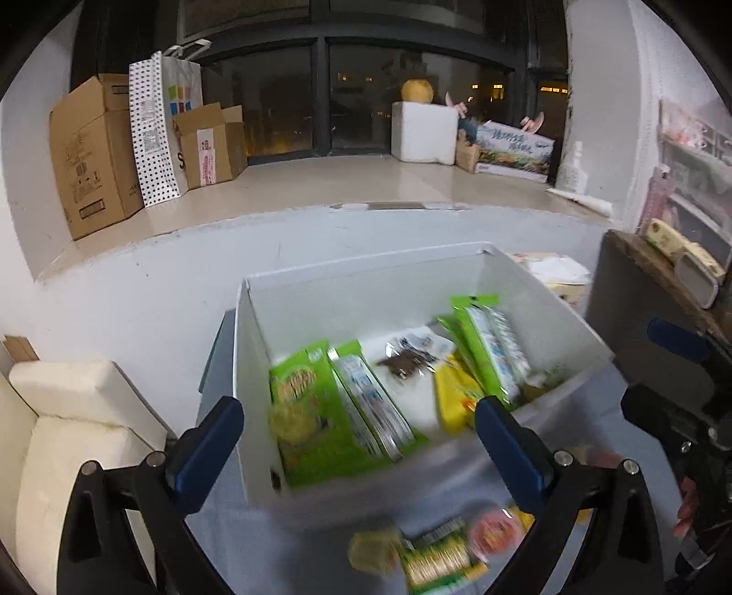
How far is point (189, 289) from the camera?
0.413 meters

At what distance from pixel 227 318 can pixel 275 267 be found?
11.0cm

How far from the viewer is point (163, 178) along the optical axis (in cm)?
49.5

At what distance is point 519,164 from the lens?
65.2 cm

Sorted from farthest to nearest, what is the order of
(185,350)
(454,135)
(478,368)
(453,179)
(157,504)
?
(454,135) > (453,179) > (185,350) > (478,368) > (157,504)

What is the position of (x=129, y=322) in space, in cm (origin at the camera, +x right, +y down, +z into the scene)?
(-46.8, 1.1, 42.4)

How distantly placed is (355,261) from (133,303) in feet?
1.448

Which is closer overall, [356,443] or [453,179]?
[356,443]

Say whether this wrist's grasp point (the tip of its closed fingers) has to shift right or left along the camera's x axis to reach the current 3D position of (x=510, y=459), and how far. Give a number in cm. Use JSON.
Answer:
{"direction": "right", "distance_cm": 4.9}

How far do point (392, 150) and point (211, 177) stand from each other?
0.534 meters

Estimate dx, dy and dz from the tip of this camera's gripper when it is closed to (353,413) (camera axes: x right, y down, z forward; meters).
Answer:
(-0.007, 0.056, 0.122)

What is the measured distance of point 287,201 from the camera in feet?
1.347

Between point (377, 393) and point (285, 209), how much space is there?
28.2 cm

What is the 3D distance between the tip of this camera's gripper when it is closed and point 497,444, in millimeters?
68

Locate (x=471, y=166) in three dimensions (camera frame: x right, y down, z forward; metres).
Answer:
(0.295, -0.399, 0.630)

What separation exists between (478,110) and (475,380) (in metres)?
0.994

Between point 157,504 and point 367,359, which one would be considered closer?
point 157,504

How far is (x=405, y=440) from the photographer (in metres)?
0.233

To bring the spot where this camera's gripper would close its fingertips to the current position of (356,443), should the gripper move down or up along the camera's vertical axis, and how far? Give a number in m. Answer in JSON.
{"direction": "down", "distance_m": 0.075}

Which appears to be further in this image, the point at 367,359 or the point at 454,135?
the point at 454,135

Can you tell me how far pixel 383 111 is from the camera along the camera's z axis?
0.742m

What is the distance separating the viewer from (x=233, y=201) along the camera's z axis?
440 millimetres

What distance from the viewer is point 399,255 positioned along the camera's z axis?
0.288m

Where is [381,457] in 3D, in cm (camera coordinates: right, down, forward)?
(1.8, 12.1, 22.0)

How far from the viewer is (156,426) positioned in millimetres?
618

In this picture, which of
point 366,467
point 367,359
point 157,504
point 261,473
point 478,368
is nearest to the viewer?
point 157,504

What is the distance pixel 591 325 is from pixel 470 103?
0.881 meters
